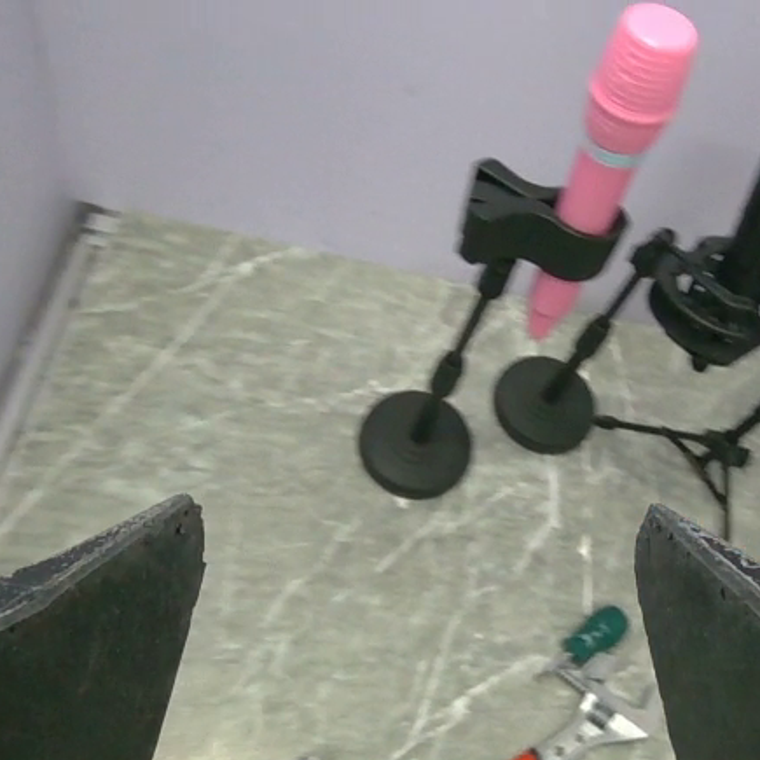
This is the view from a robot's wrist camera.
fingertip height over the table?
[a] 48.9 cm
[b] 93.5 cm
a
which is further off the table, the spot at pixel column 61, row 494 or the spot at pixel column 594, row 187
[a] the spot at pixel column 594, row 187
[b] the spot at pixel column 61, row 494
a
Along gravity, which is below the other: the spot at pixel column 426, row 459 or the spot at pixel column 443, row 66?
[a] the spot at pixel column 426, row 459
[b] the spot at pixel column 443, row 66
a
